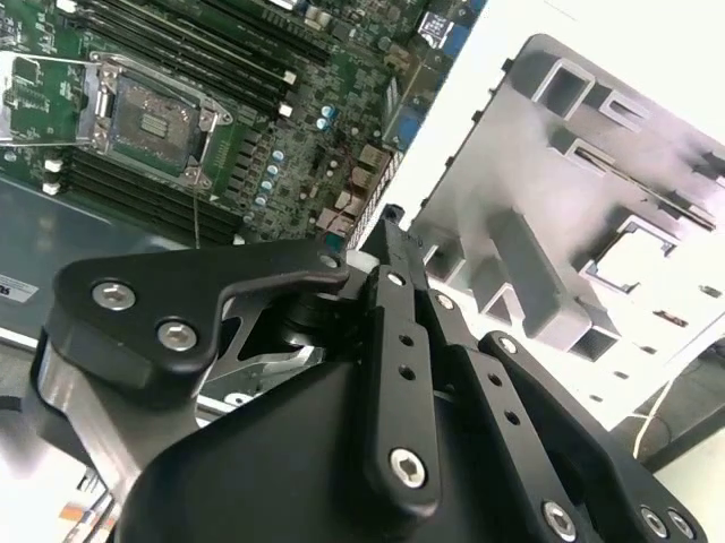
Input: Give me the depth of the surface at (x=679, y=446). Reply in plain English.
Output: Estimated at 172.0 cm.
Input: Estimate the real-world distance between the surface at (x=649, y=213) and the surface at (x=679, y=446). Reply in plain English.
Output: 183.7 cm or so.
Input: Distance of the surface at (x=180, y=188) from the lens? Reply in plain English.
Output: 35.7 cm from the camera.
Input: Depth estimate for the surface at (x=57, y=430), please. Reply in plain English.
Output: About 7.9 cm.
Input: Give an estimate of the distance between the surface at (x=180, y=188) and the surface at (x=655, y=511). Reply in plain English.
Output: roughly 35.5 cm
